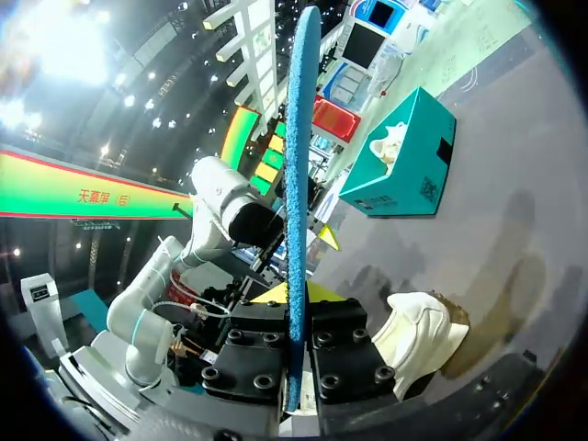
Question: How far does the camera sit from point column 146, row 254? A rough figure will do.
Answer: I'd say 219 inches.

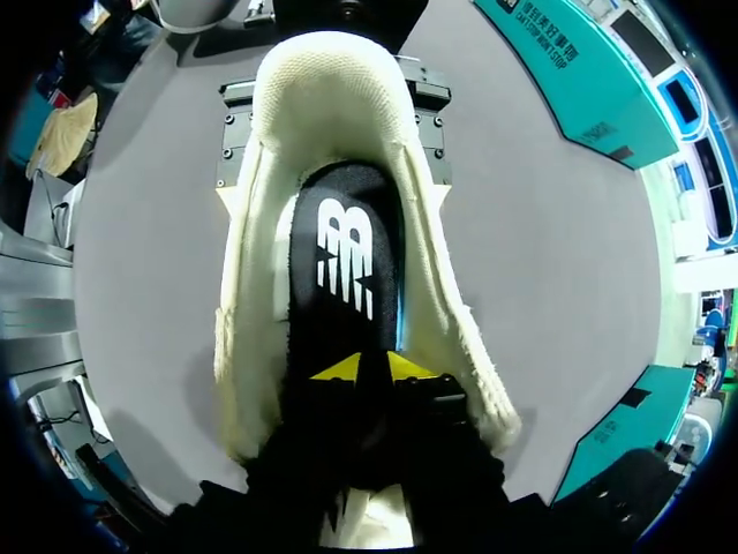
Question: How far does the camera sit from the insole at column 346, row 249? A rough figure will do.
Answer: I'd say 5 inches.

